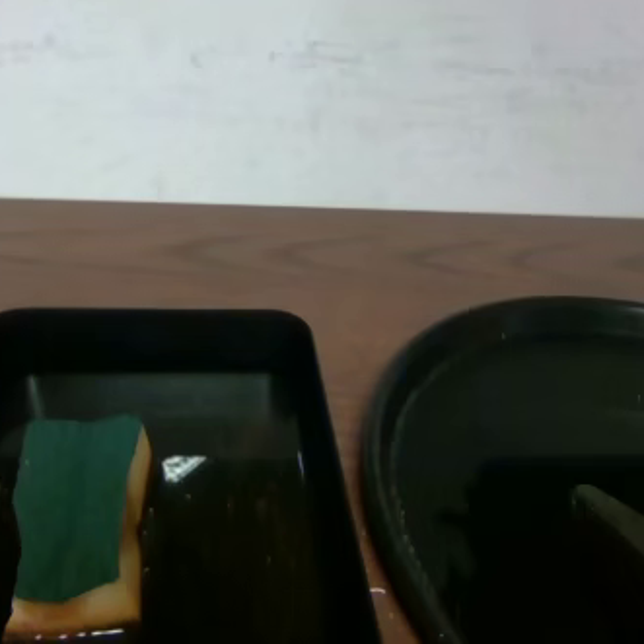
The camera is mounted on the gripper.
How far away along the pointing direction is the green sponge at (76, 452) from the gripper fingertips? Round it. Looks like 16 centimeters.
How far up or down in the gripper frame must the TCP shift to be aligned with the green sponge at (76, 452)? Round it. Go 12 centimeters down.
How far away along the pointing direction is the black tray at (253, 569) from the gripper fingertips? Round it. Looks like 12 centimeters.
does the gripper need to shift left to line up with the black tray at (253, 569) Yes
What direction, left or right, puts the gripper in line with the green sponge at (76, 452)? Should be left.
